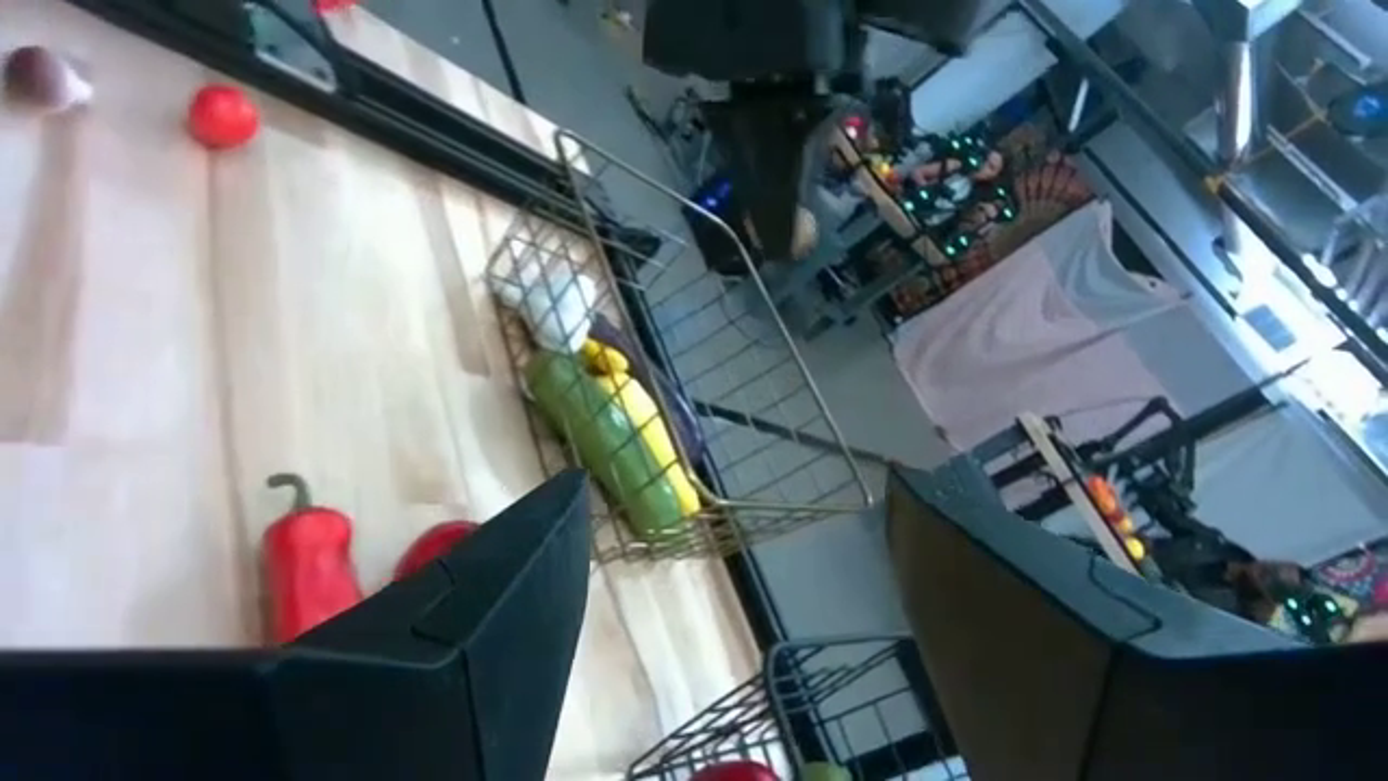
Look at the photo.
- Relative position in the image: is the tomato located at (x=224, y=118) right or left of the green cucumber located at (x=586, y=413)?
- Left
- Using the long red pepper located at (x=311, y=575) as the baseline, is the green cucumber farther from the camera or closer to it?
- Farther
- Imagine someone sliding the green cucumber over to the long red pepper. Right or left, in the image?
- Left
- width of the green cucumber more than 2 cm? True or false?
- True
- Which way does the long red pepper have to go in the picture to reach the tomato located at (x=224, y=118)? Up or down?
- Up
